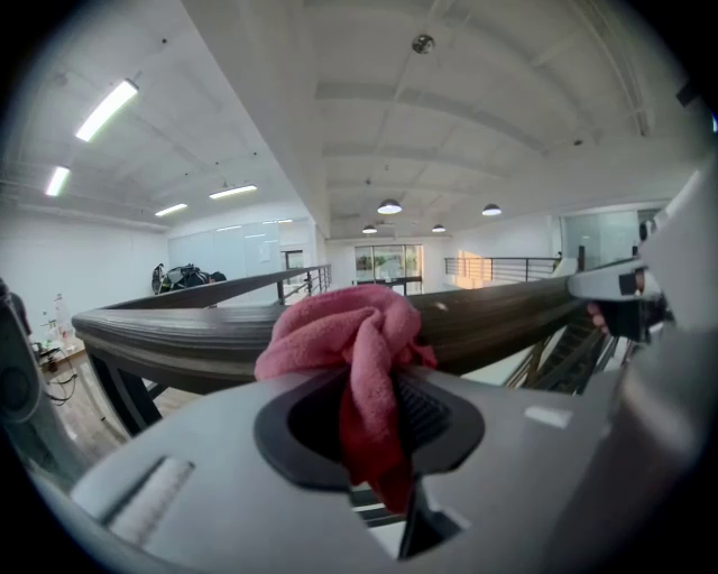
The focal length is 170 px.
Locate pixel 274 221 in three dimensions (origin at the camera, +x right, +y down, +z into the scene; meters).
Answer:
(-2.388, -1.541, 4.247)

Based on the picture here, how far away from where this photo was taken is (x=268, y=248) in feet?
13.900

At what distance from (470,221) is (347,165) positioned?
5008mm

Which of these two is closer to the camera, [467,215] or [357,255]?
[467,215]

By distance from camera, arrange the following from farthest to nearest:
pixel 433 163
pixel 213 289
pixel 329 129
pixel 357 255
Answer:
pixel 357 255, pixel 433 163, pixel 329 129, pixel 213 289

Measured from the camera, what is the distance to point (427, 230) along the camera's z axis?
24.103 ft

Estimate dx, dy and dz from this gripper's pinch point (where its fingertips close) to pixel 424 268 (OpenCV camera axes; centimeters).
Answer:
(315.3, -47.5, 791.6)

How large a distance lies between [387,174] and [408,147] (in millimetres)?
1163

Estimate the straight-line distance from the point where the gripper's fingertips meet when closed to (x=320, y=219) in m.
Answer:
4.419

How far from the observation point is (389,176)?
449.5 cm

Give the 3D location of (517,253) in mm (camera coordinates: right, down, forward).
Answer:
(5048, -741, 4240)

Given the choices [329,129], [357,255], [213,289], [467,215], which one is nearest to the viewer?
[213,289]

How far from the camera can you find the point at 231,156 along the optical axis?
8.922ft

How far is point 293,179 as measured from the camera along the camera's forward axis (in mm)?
1853

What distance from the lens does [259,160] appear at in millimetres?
3118

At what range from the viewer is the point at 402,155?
3402 mm

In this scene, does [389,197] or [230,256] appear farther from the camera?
[389,197]

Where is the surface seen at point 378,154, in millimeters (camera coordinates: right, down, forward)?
(411, -2822, 3357)

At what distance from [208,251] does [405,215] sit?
7349 mm

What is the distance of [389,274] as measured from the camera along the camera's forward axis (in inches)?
311.74

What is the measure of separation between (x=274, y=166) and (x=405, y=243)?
6.298m

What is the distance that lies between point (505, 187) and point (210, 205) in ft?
29.889

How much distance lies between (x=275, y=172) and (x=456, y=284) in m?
8.118

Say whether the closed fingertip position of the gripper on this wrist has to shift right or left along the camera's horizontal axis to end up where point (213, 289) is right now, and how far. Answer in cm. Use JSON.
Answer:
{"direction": "left", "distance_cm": 57.8}

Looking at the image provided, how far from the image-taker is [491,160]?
3332 millimetres
